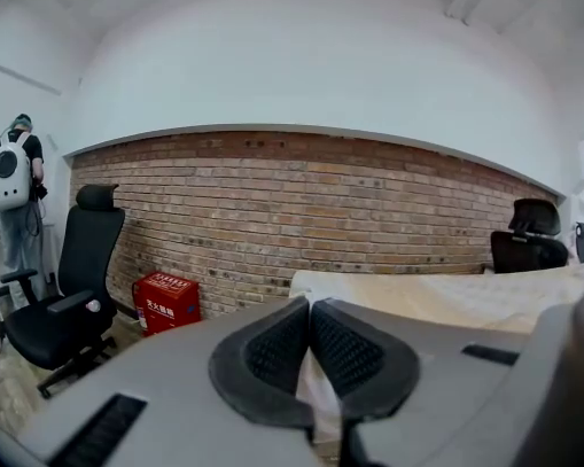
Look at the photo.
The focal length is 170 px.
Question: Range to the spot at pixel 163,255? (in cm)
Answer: 103.8 centimetres

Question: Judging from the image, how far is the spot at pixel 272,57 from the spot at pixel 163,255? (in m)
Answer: 1.365 metres

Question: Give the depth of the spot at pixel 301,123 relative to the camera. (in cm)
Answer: 70.6 centimetres

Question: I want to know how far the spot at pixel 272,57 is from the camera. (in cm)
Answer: 65.4 centimetres

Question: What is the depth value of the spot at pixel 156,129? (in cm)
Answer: 79.0 centimetres

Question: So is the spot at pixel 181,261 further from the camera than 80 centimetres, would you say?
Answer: yes

